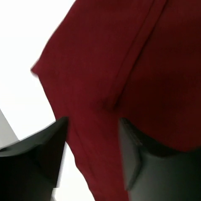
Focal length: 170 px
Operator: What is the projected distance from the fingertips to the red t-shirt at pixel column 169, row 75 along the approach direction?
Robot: The red t-shirt at pixel column 169, row 75: 2 centimetres.
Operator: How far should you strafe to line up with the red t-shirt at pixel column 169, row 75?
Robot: 6 centimetres to the right, approximately.
